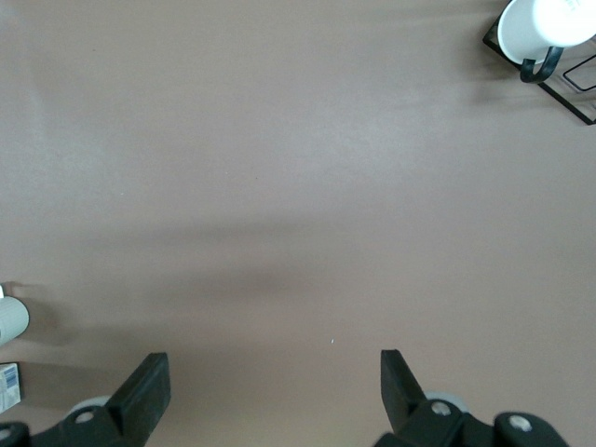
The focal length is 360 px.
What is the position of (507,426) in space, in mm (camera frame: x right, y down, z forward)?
(55, 53, 95)

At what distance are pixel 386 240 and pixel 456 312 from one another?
6.91 inches

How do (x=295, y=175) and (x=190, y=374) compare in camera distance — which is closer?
(x=295, y=175)

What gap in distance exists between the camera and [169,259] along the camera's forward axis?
61.3cm

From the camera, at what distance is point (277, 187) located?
0.59 meters

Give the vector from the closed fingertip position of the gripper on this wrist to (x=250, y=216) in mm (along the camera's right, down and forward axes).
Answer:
(-71, -74, 435)

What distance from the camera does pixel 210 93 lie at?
0.57m

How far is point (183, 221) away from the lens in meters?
0.60

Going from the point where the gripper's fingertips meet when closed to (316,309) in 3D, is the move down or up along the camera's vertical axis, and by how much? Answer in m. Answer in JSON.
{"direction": "down", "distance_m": 0.085}

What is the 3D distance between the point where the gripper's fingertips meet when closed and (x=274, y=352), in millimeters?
497

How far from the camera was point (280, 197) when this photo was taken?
0.59m

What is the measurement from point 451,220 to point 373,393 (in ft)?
1.09

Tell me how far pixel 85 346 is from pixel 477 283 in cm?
69.4

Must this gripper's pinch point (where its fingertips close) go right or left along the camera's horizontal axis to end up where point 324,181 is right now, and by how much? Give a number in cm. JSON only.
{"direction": "right", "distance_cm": 5.0}

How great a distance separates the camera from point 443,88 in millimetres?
560

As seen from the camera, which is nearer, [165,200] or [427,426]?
[427,426]

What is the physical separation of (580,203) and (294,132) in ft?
1.56

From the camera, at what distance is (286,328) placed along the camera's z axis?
2.049 ft

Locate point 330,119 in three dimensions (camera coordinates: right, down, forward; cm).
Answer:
(4.7, -16.7, 57.2)

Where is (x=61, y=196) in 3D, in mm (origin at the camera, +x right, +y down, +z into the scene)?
(-403, -47, 604)

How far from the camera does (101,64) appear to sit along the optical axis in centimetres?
57.1

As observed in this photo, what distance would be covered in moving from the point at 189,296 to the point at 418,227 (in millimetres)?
405

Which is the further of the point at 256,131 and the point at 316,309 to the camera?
the point at 316,309

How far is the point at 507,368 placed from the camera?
2.040 feet

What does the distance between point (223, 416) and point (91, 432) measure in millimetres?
635

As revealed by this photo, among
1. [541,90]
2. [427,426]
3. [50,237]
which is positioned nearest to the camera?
[427,426]

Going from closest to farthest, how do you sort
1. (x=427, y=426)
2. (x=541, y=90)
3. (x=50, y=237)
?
(x=427, y=426) < (x=541, y=90) < (x=50, y=237)
